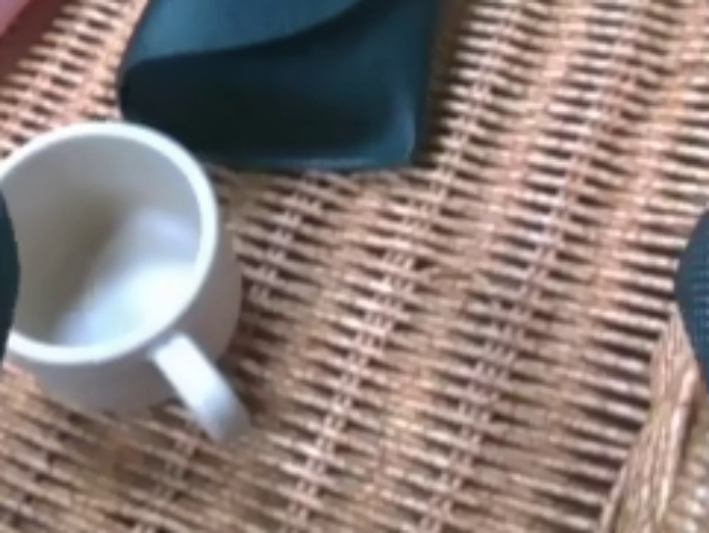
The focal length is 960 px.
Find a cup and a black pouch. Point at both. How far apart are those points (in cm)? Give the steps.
Cup: at (101, 295), depth ≈ 22.2 cm
Black pouch: at (278, 54), depth ≈ 21.7 cm
Offset across the image ≈ 6.8 cm
Depth offset = 22.2 - 21.7 = 0.5 cm
Distance = sqrt(offset across the image^2 + depth offset^2) = sqrt(6.8^2 + 0.5^2) = 6.8 cm
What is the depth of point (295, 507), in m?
0.208
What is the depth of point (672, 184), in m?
0.221
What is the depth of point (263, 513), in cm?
20.8
